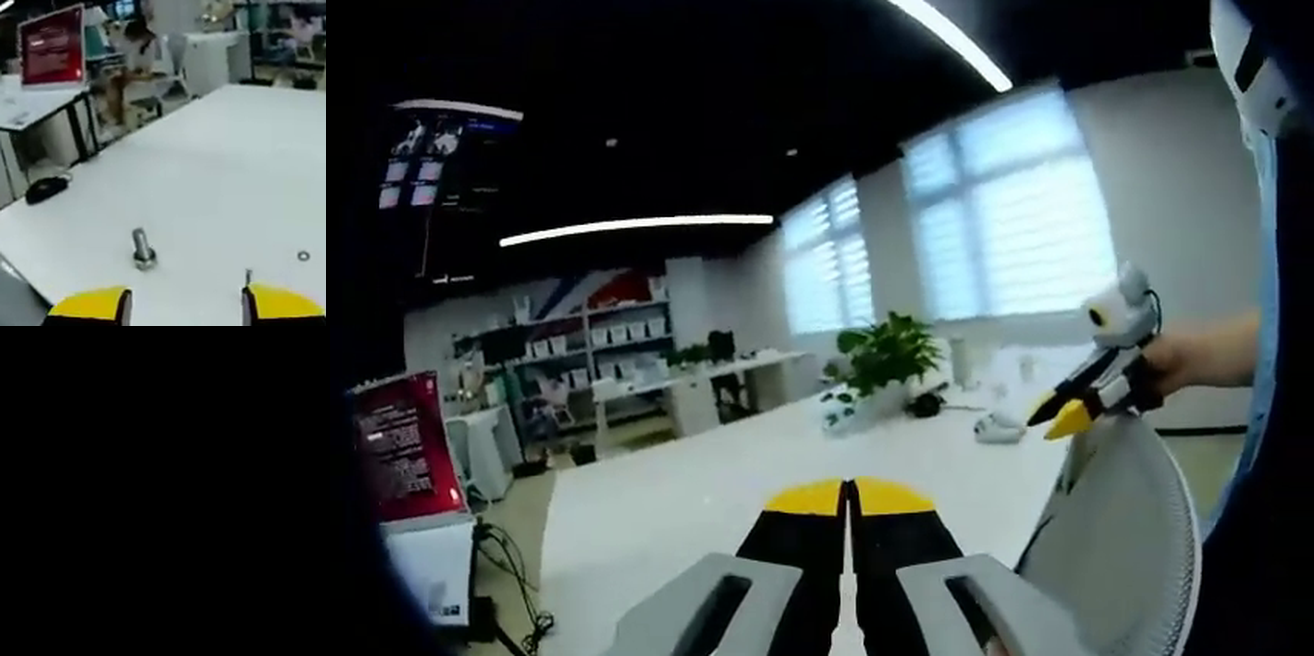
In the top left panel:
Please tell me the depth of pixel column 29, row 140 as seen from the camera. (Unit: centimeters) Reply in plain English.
The camera sees pixel column 29, row 140 at a depth of 264.2 cm.
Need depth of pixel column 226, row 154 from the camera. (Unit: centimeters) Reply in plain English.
The camera is separated from pixel column 226, row 154 by 77.5 cm.
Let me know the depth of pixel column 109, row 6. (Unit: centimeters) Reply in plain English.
In camera coordinates, pixel column 109, row 6 has a depth of 545.2 cm.
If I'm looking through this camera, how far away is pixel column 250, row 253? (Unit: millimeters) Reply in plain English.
Measured from the camera, pixel column 250, row 253 is 461 mm away.
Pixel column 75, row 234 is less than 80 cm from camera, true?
yes
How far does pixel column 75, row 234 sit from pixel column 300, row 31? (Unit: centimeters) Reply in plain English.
Pixel column 300, row 31 and pixel column 75, row 234 are 507.0 cm apart.
